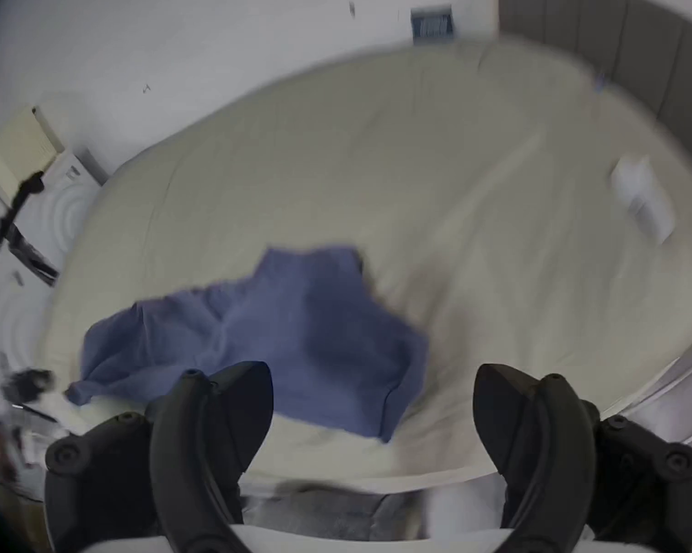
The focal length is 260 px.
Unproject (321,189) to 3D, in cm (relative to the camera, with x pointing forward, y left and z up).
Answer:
(37.2, 3.9, 12.8)

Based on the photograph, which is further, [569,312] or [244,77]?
[244,77]

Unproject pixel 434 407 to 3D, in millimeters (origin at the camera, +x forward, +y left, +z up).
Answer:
(206, -75, -119)

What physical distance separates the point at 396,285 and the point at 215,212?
354 mm

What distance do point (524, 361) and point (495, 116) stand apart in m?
0.399

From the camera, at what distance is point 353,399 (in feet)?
0.592

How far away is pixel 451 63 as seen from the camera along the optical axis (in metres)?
0.495

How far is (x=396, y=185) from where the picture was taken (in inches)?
13.20

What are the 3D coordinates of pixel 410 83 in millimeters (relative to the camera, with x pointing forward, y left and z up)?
(475, -138, 442)

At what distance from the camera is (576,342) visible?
18.3 cm

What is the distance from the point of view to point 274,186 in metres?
0.411

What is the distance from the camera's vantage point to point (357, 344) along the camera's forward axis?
188 millimetres

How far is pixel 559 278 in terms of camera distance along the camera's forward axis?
0.214 metres

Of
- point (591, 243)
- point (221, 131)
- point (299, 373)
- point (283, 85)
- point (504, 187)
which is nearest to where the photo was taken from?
point (299, 373)

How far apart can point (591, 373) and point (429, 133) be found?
15.97 inches

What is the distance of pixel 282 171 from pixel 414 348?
0.375 m

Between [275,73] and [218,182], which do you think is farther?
[275,73]

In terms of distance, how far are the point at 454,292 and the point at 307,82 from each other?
80.0 centimetres

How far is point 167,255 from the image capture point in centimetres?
41.7

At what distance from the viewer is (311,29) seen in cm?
69.0

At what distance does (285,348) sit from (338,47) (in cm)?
111.1

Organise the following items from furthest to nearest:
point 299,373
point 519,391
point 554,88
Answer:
point 554,88 > point 299,373 > point 519,391

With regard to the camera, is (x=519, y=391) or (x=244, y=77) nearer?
(x=519, y=391)
